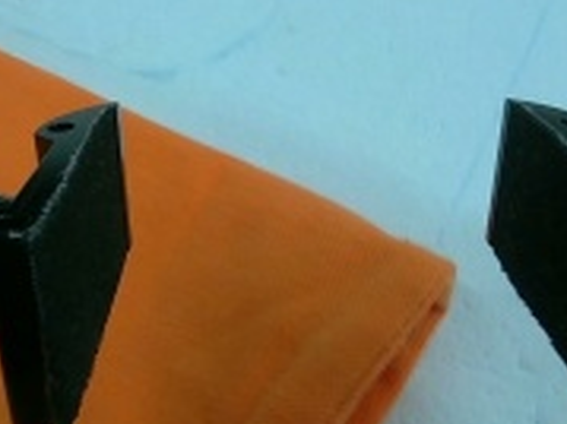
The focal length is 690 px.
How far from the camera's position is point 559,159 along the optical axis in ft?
0.30

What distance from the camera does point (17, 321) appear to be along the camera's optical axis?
0.252 ft

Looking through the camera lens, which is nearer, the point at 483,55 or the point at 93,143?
the point at 93,143

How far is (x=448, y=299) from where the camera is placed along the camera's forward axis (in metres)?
0.16

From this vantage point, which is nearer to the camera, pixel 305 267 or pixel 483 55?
pixel 305 267

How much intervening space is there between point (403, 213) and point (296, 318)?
0.04 m

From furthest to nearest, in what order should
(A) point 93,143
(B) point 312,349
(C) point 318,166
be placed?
1. (C) point 318,166
2. (B) point 312,349
3. (A) point 93,143

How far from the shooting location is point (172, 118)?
0.616ft

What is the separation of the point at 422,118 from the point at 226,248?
65 mm

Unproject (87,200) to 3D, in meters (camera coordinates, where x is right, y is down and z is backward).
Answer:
(-0.027, -0.002, -0.093)

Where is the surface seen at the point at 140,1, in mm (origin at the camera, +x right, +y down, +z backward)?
(-45, -66, -211)

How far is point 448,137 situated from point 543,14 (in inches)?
2.18

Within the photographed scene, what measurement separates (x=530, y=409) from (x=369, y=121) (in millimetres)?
81

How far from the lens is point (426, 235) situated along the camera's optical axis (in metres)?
0.17

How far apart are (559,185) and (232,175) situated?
3.62 inches

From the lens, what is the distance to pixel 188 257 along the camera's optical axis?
162 mm

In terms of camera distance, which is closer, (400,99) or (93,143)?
(93,143)

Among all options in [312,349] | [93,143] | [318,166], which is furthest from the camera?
[318,166]

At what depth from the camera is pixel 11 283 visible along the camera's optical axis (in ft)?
0.25

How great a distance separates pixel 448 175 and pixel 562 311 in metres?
0.09

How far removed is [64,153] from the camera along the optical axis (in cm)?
9.0

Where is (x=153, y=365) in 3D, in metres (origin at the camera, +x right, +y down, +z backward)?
(-0.028, 0.033, -0.146)

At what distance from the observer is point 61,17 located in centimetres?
20.8
